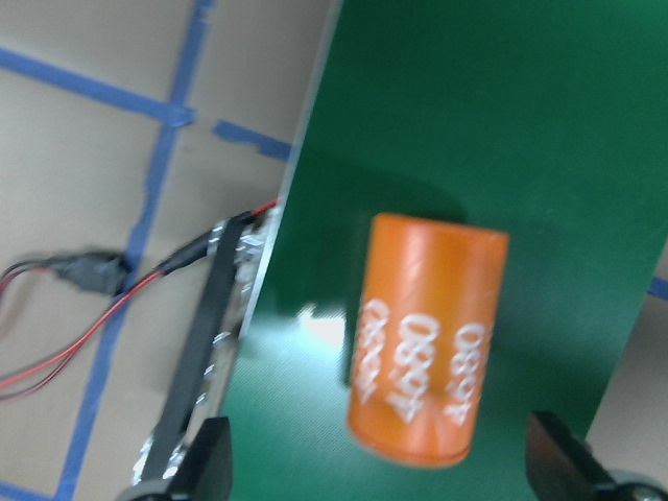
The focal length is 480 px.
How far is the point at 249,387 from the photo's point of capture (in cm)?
20.1

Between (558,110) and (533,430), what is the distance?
0.12 metres

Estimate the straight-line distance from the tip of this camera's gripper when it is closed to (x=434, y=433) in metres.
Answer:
0.02

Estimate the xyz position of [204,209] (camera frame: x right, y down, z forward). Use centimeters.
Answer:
(-7.2, -2.3, 26.2)

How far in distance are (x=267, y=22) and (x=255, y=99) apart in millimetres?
39

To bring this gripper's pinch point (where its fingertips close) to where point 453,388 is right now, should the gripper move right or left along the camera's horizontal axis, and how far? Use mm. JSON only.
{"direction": "right", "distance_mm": 27}

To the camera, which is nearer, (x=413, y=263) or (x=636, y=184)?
(x=413, y=263)

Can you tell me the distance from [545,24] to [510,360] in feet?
0.43

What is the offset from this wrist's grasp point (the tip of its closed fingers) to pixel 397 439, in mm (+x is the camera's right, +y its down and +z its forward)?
(8, 7, 6)

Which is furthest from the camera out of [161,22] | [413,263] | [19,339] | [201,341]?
[19,339]

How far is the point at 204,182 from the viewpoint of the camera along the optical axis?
259 mm

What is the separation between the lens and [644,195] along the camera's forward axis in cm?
18.9

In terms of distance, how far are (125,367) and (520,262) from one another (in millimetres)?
218

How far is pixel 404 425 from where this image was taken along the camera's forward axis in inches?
6.51

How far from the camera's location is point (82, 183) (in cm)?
25.9

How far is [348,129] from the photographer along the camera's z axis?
186 mm

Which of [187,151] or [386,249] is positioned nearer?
[386,249]

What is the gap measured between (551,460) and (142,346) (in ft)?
0.72

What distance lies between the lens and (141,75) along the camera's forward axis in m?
0.25

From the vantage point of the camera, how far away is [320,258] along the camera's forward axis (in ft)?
0.63

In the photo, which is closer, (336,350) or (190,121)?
(336,350)

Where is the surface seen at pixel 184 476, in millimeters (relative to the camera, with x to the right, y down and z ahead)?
(-36, 53, 113)

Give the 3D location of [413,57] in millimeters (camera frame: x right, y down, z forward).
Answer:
(29, -73, 182)

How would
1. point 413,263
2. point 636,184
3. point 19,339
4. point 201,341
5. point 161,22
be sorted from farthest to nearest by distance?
point 19,339
point 161,22
point 201,341
point 636,184
point 413,263

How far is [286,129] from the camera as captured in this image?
0.26 m

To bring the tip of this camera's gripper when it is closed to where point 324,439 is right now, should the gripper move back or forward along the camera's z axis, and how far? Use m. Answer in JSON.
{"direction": "forward", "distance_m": 0.044}

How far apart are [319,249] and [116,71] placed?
6.05 inches
